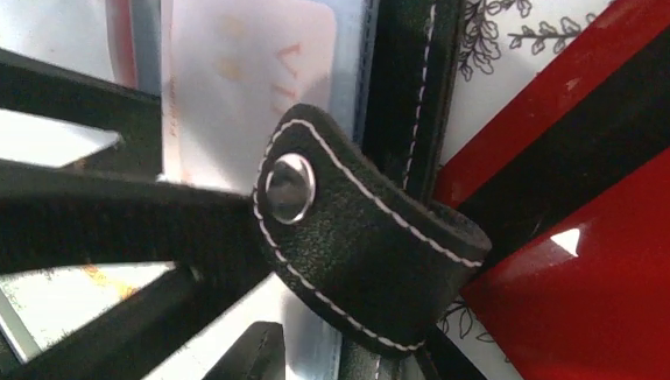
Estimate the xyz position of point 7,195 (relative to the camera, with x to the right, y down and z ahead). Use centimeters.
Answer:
(-3.7, 0.1, 5.6)

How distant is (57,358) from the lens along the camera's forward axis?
74 millimetres

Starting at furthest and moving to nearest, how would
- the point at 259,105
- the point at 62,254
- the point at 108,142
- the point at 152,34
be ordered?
the point at 108,142
the point at 152,34
the point at 259,105
the point at 62,254

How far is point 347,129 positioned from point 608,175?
0.038 meters

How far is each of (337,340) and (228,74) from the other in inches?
2.27

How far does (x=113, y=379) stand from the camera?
76 mm

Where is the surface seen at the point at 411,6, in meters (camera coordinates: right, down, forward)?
(0.011, -0.027, 0.073)

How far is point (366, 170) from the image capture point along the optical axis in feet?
0.206

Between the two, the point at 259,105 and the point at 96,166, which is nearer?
the point at 259,105

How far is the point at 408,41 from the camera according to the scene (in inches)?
2.96

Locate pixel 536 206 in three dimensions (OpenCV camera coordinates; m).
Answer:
(0.029, 0.002, 0.072)

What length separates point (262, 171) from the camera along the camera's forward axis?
0.232 feet

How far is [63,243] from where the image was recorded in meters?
0.062

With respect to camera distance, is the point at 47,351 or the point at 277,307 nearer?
the point at 47,351

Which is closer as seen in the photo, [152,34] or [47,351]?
[47,351]

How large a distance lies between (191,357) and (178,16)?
11.0 cm

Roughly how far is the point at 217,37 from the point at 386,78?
3.7 cm

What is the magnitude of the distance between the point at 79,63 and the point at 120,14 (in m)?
0.025

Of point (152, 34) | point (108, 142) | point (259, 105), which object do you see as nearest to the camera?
point (259, 105)

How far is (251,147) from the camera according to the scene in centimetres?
9.8

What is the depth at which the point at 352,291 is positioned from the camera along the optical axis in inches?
2.65

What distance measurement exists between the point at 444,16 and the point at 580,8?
0.018 meters

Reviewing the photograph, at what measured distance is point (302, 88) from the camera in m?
0.085
